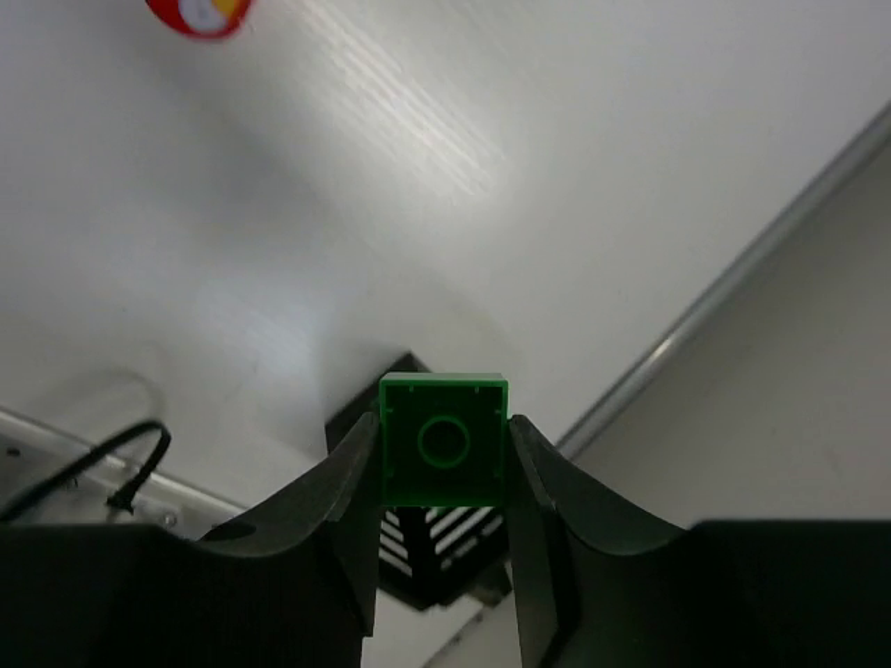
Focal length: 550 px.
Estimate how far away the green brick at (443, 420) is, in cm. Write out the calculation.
Actual size ≈ 3.3 cm
Opposite edges: (443, 375), (443, 505)
Apparent size = 505 − 375 = 130 px
Depth = focal length × actual size ÷ apparent size = 550 × 3.3 ÷ 130 = 14.0 cm
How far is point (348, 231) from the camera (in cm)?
29.8
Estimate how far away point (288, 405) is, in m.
0.337
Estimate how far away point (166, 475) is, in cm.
33.6
